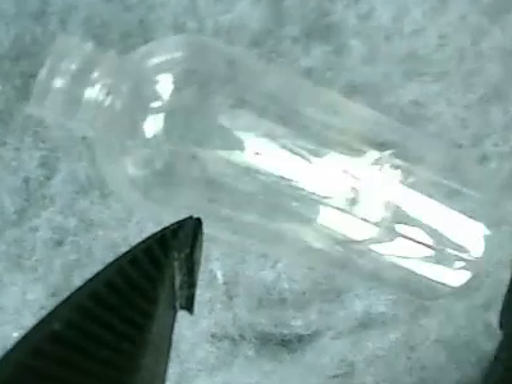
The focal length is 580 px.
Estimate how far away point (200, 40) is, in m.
0.145
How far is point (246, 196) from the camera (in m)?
0.164
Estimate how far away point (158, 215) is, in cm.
16.0
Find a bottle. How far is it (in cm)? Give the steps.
Location: (291, 169)
Opposite edges: (230, 238), (301, 76)
Apparent size = √((301 - 230)² + (238 - 76)²) = 177 px
True size ≈ 5.2 cm
Distance = focal length × true size / apparent size = 580 × 5.2 / 177 = 17.0 cm
